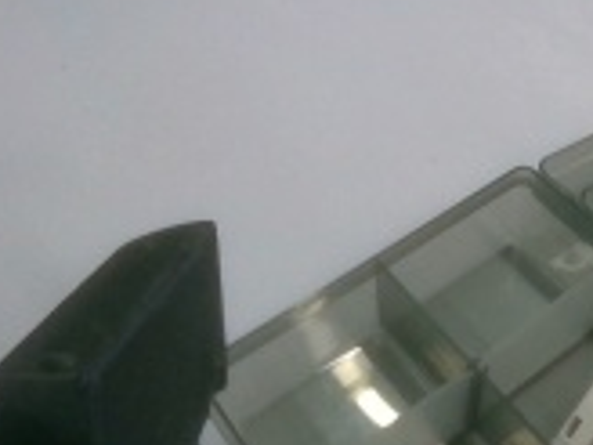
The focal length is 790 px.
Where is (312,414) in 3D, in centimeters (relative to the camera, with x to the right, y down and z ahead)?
(0.6, 6.3, 26.0)

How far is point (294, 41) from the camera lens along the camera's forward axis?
377 millimetres

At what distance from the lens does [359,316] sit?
260 mm

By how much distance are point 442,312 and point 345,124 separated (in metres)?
0.103

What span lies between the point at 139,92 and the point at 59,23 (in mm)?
68

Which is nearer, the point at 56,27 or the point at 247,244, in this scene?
the point at 247,244

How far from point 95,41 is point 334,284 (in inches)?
8.22

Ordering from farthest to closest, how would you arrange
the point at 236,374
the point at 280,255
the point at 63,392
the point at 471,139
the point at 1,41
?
1. the point at 1,41
2. the point at 471,139
3. the point at 280,255
4. the point at 236,374
5. the point at 63,392

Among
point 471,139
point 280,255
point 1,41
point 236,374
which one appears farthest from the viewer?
point 1,41

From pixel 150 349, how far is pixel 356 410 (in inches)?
7.78

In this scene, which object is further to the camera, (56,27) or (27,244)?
(56,27)

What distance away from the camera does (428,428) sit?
22.5 cm

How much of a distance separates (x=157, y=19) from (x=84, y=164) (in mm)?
94

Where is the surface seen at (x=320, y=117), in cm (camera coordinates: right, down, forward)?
(1.1, -4.6, 34.5)

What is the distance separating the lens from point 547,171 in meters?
0.273

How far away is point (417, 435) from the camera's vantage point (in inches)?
8.84

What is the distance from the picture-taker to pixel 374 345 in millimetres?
270

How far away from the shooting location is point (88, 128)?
0.355 meters

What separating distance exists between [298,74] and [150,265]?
29.5cm

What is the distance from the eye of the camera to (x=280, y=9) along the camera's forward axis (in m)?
0.393

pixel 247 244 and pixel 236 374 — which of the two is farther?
pixel 247 244

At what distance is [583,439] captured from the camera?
0.221 meters

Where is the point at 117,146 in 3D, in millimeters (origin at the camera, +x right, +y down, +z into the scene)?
(-73, -32, 346)
